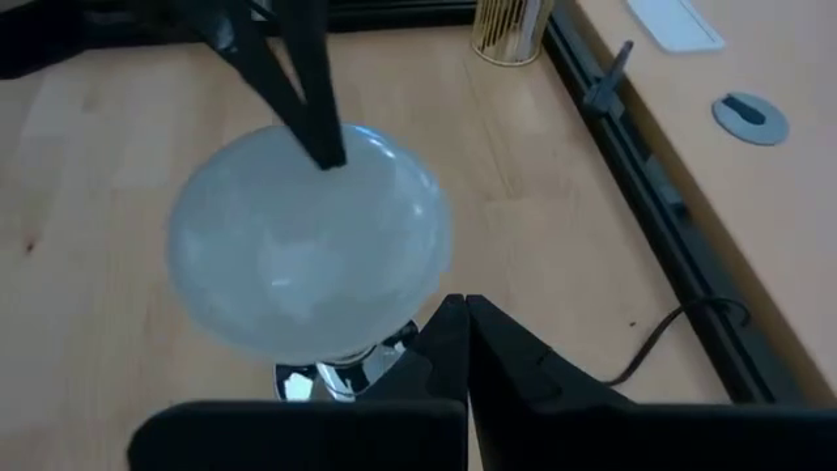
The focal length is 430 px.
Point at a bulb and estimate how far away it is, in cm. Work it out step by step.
Pixel: (309, 249)
Edges: (309, 158), (309, 363)
Apparent span = 363 - 158 = 205 px
Actual span ≈ 5.9 cm
Distance = focal length × actual span / apparent span = 430 × 5.9 / 205 = 12.4 cm
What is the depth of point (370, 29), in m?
0.47
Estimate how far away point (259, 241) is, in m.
0.12
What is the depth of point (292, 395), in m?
0.27
